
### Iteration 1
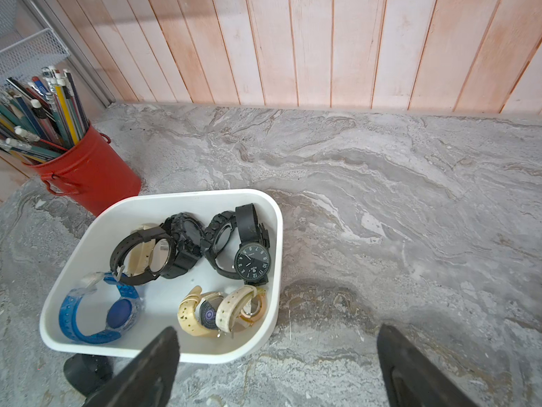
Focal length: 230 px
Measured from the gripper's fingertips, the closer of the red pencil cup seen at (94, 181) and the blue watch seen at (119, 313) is the blue watch.

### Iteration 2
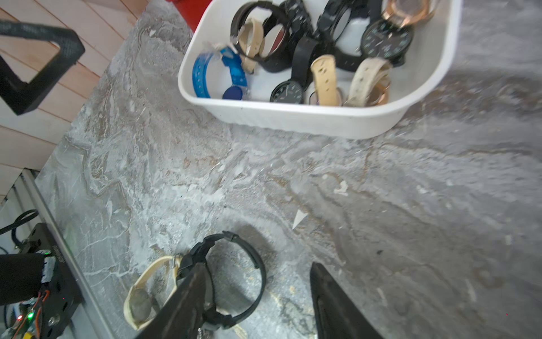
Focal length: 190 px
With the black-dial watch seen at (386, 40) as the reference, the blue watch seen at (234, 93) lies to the left in the picture.
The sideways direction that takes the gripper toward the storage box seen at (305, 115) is right.
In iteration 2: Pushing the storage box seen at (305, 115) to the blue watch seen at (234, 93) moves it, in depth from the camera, farther
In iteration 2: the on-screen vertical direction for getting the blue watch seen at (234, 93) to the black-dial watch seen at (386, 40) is up
